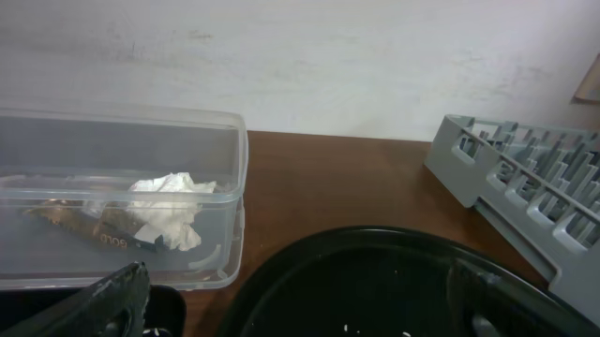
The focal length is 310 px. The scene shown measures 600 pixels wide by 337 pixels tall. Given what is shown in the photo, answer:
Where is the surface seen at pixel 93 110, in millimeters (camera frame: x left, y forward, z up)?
(259, 377, 73)

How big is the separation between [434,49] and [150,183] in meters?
0.584

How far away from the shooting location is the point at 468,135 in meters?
0.499

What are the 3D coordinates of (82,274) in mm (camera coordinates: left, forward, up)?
(194, 268, -94)

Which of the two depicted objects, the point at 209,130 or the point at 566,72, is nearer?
the point at 209,130

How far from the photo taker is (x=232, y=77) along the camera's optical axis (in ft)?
1.881

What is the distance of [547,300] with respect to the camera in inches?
12.47

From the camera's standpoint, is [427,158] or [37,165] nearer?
[37,165]

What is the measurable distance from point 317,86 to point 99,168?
0.402 metres

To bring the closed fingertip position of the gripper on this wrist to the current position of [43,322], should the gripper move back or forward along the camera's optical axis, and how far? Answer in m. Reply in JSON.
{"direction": "back", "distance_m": 0.035}

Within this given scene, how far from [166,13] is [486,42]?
2.053 ft

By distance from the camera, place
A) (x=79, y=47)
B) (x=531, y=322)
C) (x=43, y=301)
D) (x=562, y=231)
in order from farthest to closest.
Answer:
(x=79, y=47), (x=562, y=231), (x=43, y=301), (x=531, y=322)

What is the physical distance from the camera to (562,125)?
0.781 metres

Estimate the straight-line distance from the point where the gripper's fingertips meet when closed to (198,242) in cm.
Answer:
20.5

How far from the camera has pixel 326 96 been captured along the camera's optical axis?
62.6 cm

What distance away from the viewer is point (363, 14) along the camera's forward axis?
56.0cm

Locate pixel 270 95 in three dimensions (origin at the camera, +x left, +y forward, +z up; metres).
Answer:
(0.060, 0.603, 0.147)

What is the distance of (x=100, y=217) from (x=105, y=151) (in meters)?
0.189

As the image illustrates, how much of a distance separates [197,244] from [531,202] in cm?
40.7

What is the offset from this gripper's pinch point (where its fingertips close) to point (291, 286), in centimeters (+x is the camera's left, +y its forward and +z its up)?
(0.9, 20.2, -8.2)

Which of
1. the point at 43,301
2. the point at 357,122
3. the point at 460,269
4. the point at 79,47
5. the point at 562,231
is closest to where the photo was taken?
the point at 460,269

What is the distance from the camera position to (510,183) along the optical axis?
0.417 meters

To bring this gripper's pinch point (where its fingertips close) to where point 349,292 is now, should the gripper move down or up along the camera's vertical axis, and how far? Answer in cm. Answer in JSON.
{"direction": "down", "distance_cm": 9.0}

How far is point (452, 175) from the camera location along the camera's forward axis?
51.9cm

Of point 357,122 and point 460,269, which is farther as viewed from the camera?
point 357,122

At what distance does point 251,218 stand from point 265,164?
0.478 ft

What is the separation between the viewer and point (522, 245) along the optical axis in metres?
0.389
